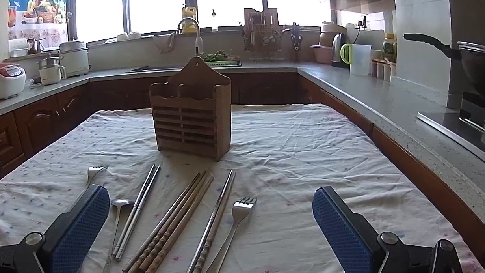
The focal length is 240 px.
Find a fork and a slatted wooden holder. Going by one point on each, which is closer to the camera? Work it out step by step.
Fork: pixel (241, 209), depth ≈ 28.6 cm
Slatted wooden holder: pixel (190, 107), depth ≈ 43.8 cm
Comparison: 28.6 < 43.8
Answer: fork
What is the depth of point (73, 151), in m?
0.50
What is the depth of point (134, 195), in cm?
34.4
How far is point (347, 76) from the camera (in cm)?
101.8
